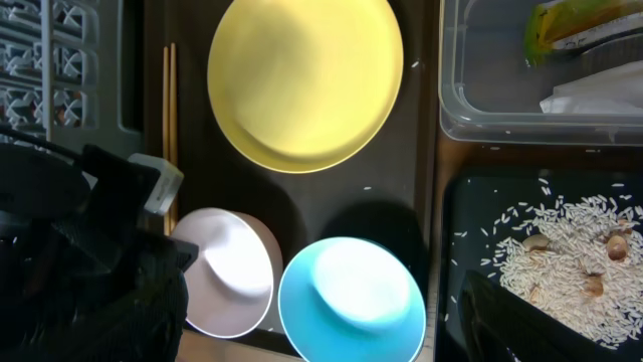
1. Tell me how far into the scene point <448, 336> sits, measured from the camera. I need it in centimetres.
roughly 27.9 centimetres
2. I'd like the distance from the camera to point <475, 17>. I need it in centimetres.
roughly 25.4 centimetres
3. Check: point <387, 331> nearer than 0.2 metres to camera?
no
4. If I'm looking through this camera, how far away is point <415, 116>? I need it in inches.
roughly 10.9 inches
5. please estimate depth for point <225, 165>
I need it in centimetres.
roughly 34.0 centimetres
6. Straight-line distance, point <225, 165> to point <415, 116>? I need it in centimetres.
roughly 19.4 centimetres
